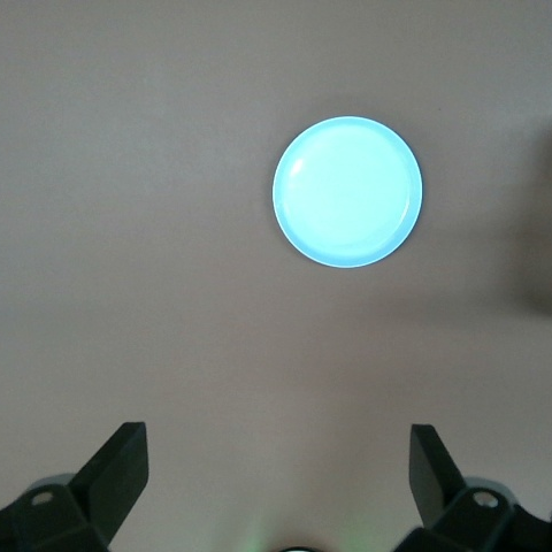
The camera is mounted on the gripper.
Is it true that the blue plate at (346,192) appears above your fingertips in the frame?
yes

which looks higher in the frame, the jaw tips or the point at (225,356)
the point at (225,356)

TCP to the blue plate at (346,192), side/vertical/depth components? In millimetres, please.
61 mm right / 139 mm up / 417 mm forward

